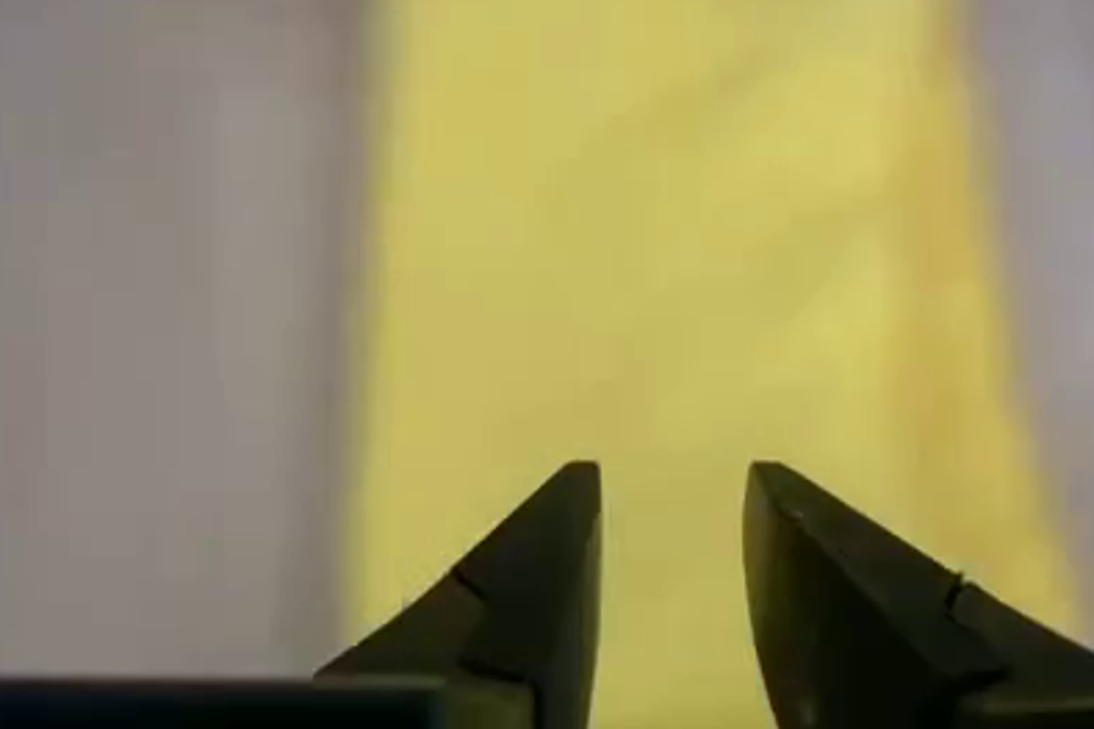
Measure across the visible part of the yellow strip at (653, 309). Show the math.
True span ≈ 15.7 cm
Endpoints: (366, 309), (1001, 309)
Apparent span = 1001 − 366 = 635 px
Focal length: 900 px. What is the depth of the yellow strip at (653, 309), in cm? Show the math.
Depth = focal length × true span ÷ apparent span = 900 × 15.7 ÷ 635 = 22.3 cm
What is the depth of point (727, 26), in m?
0.234
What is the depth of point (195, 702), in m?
0.035
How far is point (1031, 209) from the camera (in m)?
0.236
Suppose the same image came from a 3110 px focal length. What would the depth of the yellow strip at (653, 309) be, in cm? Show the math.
Depth = focal length × true span ÷ apparent span = 3110 × 15.7 ÷ 635 = 76.9 cm
